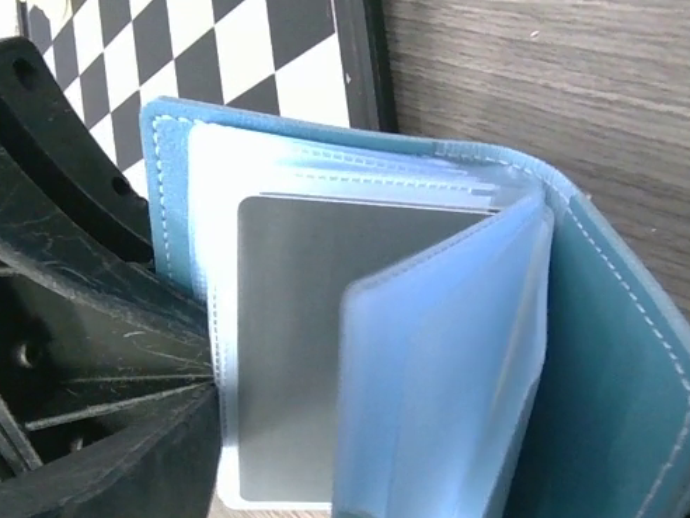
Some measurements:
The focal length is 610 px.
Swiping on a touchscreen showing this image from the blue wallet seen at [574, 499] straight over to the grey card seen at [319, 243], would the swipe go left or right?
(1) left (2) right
1
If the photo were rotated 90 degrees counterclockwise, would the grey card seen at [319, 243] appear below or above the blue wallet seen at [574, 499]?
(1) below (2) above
1
